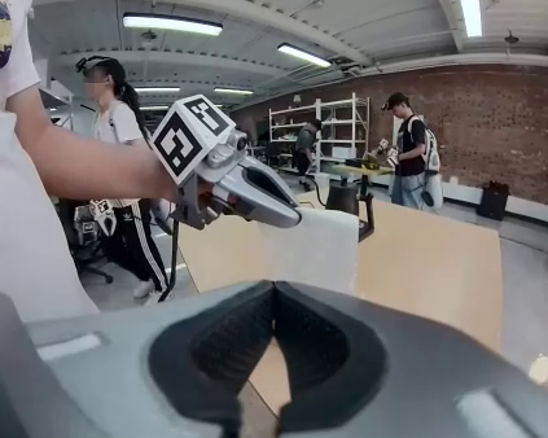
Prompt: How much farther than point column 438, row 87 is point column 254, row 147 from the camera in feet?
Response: ~10.4 feet

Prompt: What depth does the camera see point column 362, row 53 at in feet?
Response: ~9.4 feet

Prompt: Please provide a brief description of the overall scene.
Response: The photo shows a large indoor workspace with a light wooden table, a brick wall and white shelving in the background. A hand-held gripper with a patterned marker cube extends over the table near a white sheet-like item, while the jaws of another gripper occupy the foreground. Several people are standing elsewhere in the room, some of them wearing headgear.

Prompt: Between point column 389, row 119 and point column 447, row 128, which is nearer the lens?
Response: point column 447, row 128

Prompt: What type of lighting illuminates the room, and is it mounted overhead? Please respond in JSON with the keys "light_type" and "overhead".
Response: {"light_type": "artificial strip lights", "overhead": true}

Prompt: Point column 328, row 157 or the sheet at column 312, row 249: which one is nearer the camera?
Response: the sheet at column 312, row 249

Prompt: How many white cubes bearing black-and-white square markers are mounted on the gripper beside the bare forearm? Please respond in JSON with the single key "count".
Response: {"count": 1}

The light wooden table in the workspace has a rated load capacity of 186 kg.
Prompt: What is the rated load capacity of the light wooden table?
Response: The rated load capacity of the light wooden table is 186 kg.

